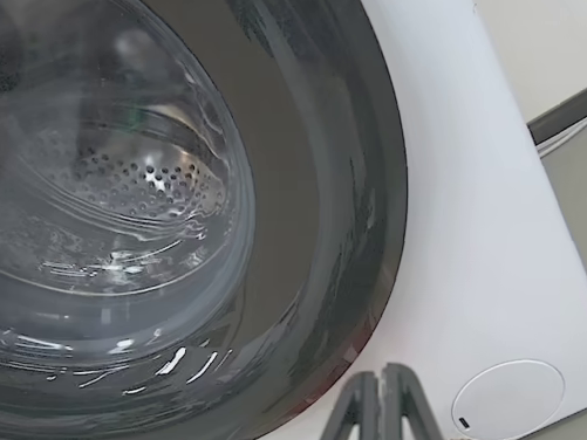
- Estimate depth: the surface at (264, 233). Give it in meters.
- Close to 0.417m.
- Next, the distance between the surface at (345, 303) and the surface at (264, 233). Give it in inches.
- Straight line: 3.0in.
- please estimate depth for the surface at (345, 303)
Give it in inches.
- Around 16.7in.
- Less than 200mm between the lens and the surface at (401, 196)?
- No.
